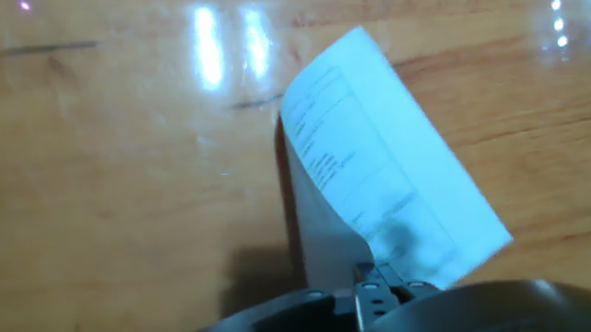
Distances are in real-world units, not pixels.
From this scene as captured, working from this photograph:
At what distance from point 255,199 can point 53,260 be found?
0.524 feet

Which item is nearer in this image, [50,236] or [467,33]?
[50,236]

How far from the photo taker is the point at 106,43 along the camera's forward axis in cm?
40.1

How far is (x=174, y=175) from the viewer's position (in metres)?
0.412

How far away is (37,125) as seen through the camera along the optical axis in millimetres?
398

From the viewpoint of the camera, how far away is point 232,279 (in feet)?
1.383

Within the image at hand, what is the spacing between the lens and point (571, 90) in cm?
44.7

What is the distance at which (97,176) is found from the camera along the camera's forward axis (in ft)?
1.331

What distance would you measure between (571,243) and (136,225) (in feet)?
1.161

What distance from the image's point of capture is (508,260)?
1.464 feet

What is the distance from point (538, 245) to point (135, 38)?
14.32 inches

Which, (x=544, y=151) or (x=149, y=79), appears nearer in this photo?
(x=149, y=79)

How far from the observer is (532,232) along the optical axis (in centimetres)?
44.8

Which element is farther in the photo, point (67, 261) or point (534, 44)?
point (534, 44)

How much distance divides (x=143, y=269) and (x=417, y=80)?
10.35 inches

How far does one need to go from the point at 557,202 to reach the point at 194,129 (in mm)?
303

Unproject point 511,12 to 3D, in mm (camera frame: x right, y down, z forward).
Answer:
(175, -125, 438)

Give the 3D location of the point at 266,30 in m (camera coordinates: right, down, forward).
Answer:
(-0.023, -0.106, 0.415)

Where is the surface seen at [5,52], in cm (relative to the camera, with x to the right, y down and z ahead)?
(-21.6, -8.4, 39.3)

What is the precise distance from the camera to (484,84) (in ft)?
1.437

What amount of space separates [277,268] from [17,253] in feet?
0.647
